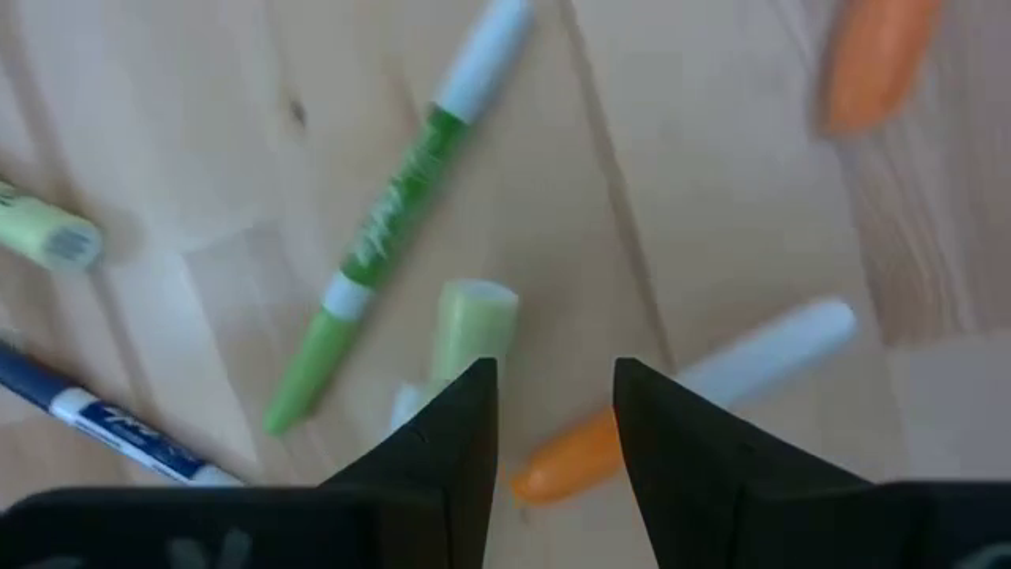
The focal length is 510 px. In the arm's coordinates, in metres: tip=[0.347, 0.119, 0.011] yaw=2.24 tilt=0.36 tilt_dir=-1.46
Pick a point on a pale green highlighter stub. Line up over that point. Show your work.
Pale green highlighter stub: at (473, 329)
Going straight down, the gripper lands at: (574, 347)
Gap right in the image ≈ -0.023 m
Gap up in the image ≈ 0.006 m
Image right, in the arm's axes = (cos(yaw), sin(yaw)) = (cos(2.24), sin(2.24)) = (-0.620, 0.784)
Image up, in the arm's axes = (-sin(yaw), cos(yaw)) = (-0.784, -0.620)
Move = gap right · image right + gap up · image up = -0.023 · (-0.620, 0.784) + 0.006 · (-0.784, -0.620) = (0.010, -0.022) m
Target = tip + move = (0.347, 0.119) + (0.010, -0.022) = (0.357, 0.097) m
Distance to move = √(0.010² + (-0.022)²) = 0.024 m
Lined up before moving (within 0.02 m)? 0.024 ≥ 0.02, so no
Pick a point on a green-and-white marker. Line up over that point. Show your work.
Green-and-white marker: at (387, 222)
Going straight down, the gripper lands at: (574, 347)
Gap right in the image ≈ -0.046 m
Gap up in the image ≈ 0.031 m
Image right, in the arm's axes = (cos(yaw), sin(yaw)) = (cos(2.24), sin(2.24)) = (-0.620, 0.784)
Image up, in the arm's axes = (-sin(yaw), cos(yaw)) = (-0.784, -0.620)
Move = gap right · image right + gap up · image up = -0.046 · (-0.620, 0.784) + 0.031 · (-0.784, -0.620) = (0.004, -0.055) m
Target = tip + move = (0.347, 0.119) + (0.004, -0.055) = (0.351, 0.064) m
Distance to move = √(0.004² + (-0.055)²) = 0.055 m
Lined up before moving (within 0.02 m)? 0.055 ≥ 0.02, so no
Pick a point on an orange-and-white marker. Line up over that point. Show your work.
Orange-and-white marker: at (766, 354)
Going straight down, the gripper lands at: (574, 347)
Gap right in the image ≈ 0.044 m
Gap up in the image ≈ 0.002 m
Image right, in the arm's axes = (cos(yaw), sin(yaw)) = (cos(2.24), sin(2.24)) = (-0.620, 0.784)
Image up, in the arm's axes = (-sin(yaw), cos(yaw)) = (-0.784, -0.620)
Move = gap right · image right + gap up · image up = 0.044 · (-0.620, 0.784) + 0.002 · (-0.784, -0.620) = (-0.029, 0.033) m
Target = tip + move = (0.347, 0.119) + (-0.029, 0.033) = (0.318, 0.152) m
Distance to move = √((-0.029)² + 0.033²) = 0.044 m
Lined up before moving (within 0.02 m)? 0.044 ≥ 0.02, so no
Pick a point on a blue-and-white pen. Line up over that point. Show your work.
Blue-and-white pen: at (103, 419)
Going straight down, the gripper lands at: (574, 347)
Gap right in the image ≈ -0.155 m
Gap up in the image ≈ -0.037 m
Image right, in the arm's axes = (cos(yaw), sin(yaw)) = (cos(2.24), sin(2.24)) = (-0.620, 0.784)
Image up, in the arm's axes = (-sin(yaw), cos(yaw)) = (-0.784, -0.620)
Move = gap right · image right + gap up · image up = -0.155 · (-0.620, 0.784) + (-0.037) · (-0.784, -0.620) = (0.125, -0.099) m
Target = tip + move = (0.347, 0.119) + (0.125, -0.099) = (0.472, 0.020) m
Distance to move = √(0.125² + (-0.099)²) = 0.159 m
Lined up before moving (within 0.02 m)? 0.159 ≥ 0.02, so no
